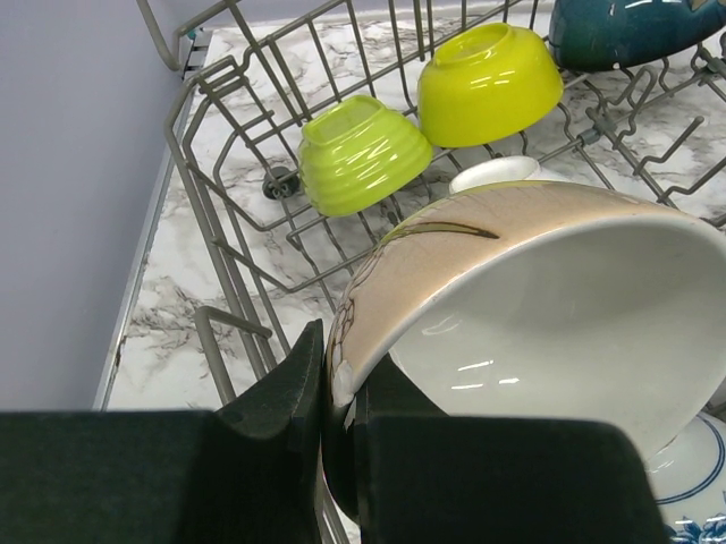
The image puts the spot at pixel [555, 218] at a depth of 91 millimeters.
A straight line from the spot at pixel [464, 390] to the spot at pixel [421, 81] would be 260 millimeters long.
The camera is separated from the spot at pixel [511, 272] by 159 millimeters.
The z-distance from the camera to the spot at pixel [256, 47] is 289 millimeters.
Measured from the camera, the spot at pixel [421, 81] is 339 millimeters away.
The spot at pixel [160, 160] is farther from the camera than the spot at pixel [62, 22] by 130 millimeters.
